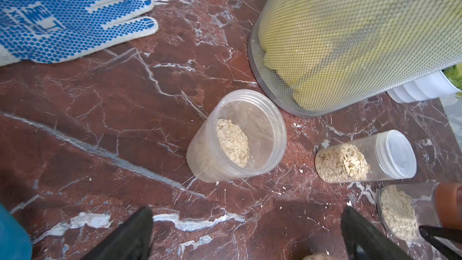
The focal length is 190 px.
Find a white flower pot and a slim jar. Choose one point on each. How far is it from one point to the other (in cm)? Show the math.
White flower pot: at (433, 86), depth: about 41.0 cm
Slim jar: at (245, 106), depth: about 15.9 cm
Gap across the image: about 41.4 cm
Depth gap = 41.0 - 15.9 = 25.1 cm
Distance = sqrt(gap across the image^2 + depth gap^2) = sqrt(41.4^2 + 25.1^2) = 48.4 cm
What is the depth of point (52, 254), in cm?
16.1
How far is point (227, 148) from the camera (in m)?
0.198
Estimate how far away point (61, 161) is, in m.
0.183
